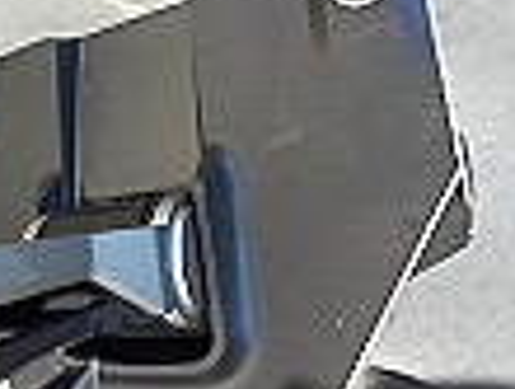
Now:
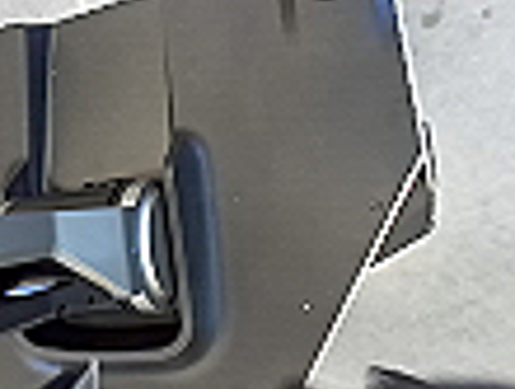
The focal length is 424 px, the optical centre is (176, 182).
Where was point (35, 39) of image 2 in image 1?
[64, 54]
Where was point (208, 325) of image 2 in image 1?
[240, 339]
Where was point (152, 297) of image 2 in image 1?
[184, 313]
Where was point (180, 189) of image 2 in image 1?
[212, 207]
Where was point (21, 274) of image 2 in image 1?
[58, 293]
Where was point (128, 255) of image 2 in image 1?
[161, 274]
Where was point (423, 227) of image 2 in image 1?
[461, 241]
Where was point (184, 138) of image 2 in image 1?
[214, 152]
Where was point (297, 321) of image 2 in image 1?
[329, 339]
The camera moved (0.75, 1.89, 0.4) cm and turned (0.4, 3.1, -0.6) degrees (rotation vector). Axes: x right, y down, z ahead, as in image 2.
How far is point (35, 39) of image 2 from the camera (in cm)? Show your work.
Match in image 1: (64, 54)
Lens distortion: small
Without the rotation = (64, 54) rotated by (-0.4, -3.1, 0.6) degrees = (41, 54)
Parallax in y = 54 - 39 = 15 px
Pixels from centre = 54 - 182 = -128 px
Depth = (focal length · move down - pixels from centre · move ahead) / parallax = (424 · 1.89 - (-128) · 0.4) / 15 = (801.36 - (-51.2)) / 15 = 852.56 / 15 = 56.8 cm
